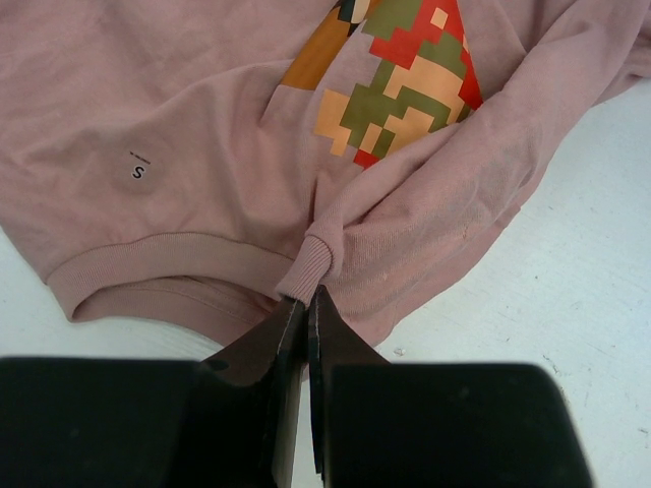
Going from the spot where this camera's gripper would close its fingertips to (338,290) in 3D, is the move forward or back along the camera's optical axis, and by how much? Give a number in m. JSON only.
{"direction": "forward", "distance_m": 0.023}

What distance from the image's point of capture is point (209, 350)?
228mm

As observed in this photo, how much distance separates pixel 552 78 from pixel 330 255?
15.5cm

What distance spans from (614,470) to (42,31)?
44.1 cm

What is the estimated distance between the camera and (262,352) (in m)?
0.084

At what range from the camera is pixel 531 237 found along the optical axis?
252mm

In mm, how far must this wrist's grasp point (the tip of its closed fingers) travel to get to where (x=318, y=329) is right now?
51

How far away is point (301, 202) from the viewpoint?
215mm

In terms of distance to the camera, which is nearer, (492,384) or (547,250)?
(492,384)

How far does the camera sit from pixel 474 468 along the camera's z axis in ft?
0.095

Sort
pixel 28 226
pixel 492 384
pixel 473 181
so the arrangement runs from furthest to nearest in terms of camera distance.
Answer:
pixel 28 226
pixel 473 181
pixel 492 384

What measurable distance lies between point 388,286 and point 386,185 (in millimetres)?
48

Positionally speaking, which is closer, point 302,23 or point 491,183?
point 491,183

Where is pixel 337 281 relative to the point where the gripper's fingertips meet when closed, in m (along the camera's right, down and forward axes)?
(0.011, -0.003, 0.019)

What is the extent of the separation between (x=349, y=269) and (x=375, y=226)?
0.073ft

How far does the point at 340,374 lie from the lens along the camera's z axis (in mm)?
33

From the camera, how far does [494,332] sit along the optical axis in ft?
0.825

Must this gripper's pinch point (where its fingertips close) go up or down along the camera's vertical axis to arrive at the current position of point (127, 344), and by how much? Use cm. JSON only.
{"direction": "down", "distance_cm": 3.6}

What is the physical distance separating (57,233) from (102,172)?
40 mm

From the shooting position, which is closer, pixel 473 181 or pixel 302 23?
pixel 473 181

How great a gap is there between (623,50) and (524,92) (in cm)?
8.6

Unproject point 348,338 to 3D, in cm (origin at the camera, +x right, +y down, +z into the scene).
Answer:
(0.5, 2.1, 9.3)

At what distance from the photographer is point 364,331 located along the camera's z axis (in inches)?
8.17

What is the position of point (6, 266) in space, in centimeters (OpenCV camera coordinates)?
(-17.2, 0.9, 21.2)

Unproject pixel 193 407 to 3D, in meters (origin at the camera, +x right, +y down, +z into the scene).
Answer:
(-0.011, 0.013, 0.034)

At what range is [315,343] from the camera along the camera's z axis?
3.56 inches

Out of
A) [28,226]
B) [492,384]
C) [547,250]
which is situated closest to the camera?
[492,384]
